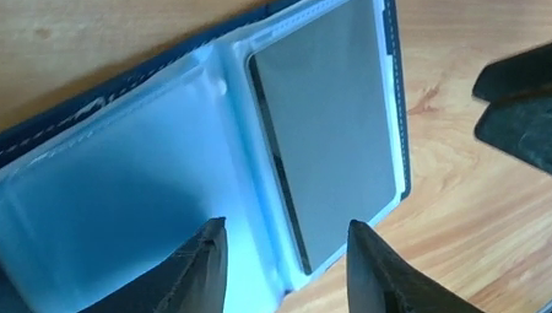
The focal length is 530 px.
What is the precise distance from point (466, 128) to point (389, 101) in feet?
0.27

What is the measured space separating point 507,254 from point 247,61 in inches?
10.80

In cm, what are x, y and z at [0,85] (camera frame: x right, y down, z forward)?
(-5.9, -1.5, 11.6)

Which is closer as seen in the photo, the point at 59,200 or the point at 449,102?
the point at 59,200

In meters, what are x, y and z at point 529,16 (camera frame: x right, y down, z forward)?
(0.128, -0.070, 0.264)

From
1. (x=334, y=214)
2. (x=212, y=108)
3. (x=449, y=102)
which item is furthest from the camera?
(x=449, y=102)

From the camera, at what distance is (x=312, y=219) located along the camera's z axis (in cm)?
18.0

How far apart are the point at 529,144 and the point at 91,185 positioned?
0.12m

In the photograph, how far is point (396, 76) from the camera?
0.20 metres

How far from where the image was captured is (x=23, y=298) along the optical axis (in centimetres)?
12.4

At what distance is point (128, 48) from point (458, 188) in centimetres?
19.5

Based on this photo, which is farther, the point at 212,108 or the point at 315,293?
the point at 315,293

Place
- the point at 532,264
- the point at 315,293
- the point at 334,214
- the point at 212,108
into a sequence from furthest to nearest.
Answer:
the point at 532,264 > the point at 315,293 > the point at 334,214 > the point at 212,108

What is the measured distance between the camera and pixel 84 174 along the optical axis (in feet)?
0.41

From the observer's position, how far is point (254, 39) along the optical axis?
0.477 feet

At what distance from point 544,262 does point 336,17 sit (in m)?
0.33

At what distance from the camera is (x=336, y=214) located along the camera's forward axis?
0.620 feet

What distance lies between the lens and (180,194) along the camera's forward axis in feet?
0.47

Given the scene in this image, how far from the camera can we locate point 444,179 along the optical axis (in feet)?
0.85

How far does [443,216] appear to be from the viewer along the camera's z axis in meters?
0.27

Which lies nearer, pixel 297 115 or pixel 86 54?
pixel 86 54

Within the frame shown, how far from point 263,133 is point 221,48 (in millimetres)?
28

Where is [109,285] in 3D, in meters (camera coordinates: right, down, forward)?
(-0.043, 0.033, 0.137)
